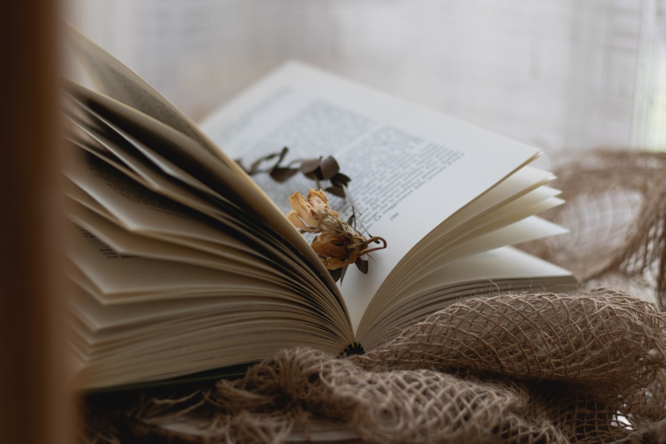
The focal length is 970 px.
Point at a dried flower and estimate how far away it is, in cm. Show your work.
Pixel: (330, 233)
Edges: (291, 194), (366, 269)
Size in pixels = √((366 − 291)² + (269 − 194)²) = 106 px
Physical size ≈ 5.2 cm
Distance = focal length × physical size / size in pixels = 970 × 5.2 / 106 = 47.6 cm
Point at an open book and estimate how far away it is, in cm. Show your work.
Pixel: (239, 242)
Edges: (71, 234), (559, 201)
Size in pixels = √((559 − 71)² + (234 − 201)²) = 489 px
Physical size ≈ 23.0 cm
Distance = focal length × physical size / size in pixels = 970 × 23.0 / 489 = 45.6 cm
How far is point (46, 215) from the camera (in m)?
0.324
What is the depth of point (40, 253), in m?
0.324
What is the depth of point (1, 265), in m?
0.321
